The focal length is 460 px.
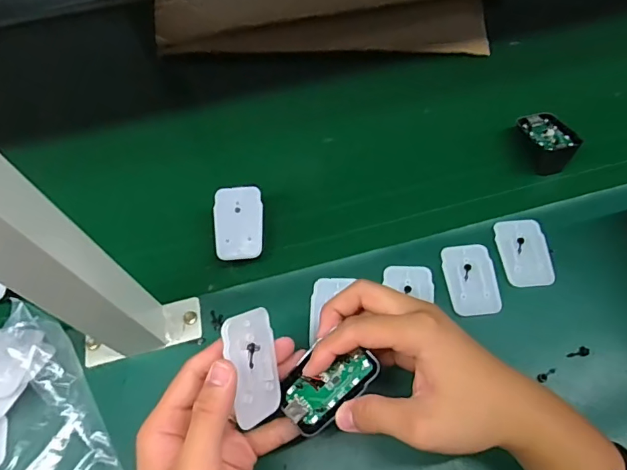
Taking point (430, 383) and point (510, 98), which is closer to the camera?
point (430, 383)

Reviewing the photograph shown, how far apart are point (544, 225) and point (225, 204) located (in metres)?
0.307

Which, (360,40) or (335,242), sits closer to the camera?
(335,242)

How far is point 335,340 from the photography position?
289 mm

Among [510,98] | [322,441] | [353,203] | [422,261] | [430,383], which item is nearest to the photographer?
[430,383]

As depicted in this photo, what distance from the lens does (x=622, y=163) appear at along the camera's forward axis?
477 millimetres

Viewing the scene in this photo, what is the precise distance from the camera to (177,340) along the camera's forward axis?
0.411 meters

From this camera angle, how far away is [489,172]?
1.568 ft

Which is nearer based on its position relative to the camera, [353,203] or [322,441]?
[322,441]

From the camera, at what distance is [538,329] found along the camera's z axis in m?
0.378

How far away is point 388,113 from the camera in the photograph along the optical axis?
537 millimetres

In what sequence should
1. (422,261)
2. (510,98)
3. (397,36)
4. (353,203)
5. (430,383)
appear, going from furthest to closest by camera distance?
1. (397,36)
2. (510,98)
3. (353,203)
4. (422,261)
5. (430,383)

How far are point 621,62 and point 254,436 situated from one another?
1.977 feet

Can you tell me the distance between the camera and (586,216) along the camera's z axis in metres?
0.434

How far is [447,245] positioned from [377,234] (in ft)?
0.225

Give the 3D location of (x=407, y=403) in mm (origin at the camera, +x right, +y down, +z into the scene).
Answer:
(56, 100, 269)

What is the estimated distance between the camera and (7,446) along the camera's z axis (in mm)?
384

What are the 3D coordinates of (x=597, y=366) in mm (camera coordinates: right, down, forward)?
(234, 108, 361)

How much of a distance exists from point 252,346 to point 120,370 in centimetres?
17.1

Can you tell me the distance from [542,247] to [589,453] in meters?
0.203

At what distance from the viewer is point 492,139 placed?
0.501 m

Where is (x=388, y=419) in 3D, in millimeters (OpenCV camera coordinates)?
(44, 109, 269)

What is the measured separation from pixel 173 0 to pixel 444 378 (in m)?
0.630
